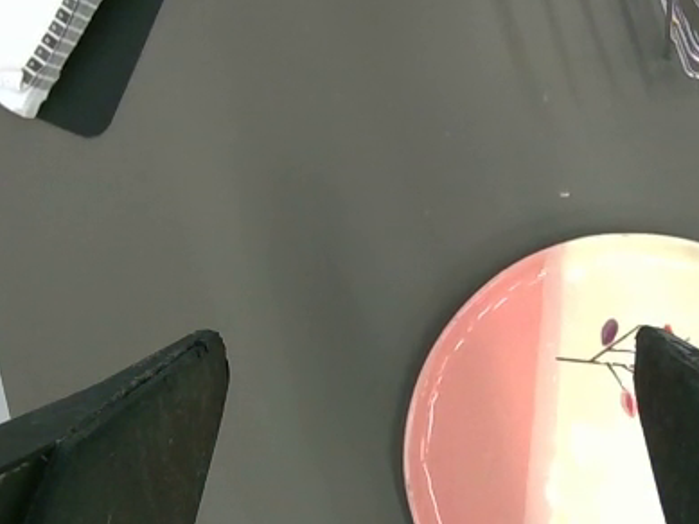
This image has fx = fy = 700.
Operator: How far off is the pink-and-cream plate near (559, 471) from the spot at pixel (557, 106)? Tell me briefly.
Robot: 0.175m or so.
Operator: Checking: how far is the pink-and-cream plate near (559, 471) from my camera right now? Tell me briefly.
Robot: Roughly 0.318m from the viewpoint.
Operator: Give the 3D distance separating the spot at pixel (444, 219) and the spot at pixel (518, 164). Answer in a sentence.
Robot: My estimate is 0.045m.
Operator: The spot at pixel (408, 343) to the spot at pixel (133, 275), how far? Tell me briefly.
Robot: Roughly 0.152m in a straight line.
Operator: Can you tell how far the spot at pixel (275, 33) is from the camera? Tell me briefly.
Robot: About 0.375m from the camera.
